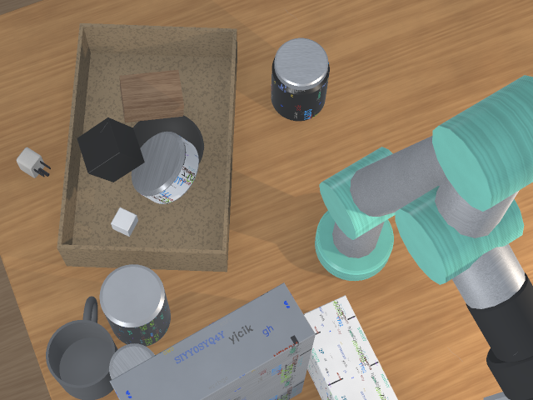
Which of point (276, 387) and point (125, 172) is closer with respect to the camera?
point (276, 387)

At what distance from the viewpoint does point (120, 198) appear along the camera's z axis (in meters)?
1.417

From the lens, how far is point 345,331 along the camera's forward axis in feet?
4.154

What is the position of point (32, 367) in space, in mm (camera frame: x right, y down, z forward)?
(-431, 310, 2059)

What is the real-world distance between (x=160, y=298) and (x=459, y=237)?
18.21 inches

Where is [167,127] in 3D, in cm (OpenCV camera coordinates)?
(-12.7, -9.3, 144.0)

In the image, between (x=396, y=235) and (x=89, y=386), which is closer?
(x=89, y=386)

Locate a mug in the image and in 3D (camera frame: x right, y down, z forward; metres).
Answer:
(82, 356), at (-0.222, 0.188, 1.346)

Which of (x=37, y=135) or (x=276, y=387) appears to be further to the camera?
(x=37, y=135)

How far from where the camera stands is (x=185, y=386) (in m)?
1.031

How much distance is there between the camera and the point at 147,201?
1.416 metres

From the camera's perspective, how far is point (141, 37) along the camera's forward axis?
1.442 m

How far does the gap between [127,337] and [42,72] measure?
397 mm

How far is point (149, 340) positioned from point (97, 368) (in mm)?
75

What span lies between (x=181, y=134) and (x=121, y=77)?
0.352 feet

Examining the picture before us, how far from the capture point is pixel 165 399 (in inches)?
40.40

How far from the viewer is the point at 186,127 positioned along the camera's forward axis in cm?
143.3

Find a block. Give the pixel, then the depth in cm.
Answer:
[110,150], 132.7 cm

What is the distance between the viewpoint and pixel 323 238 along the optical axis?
1.368m
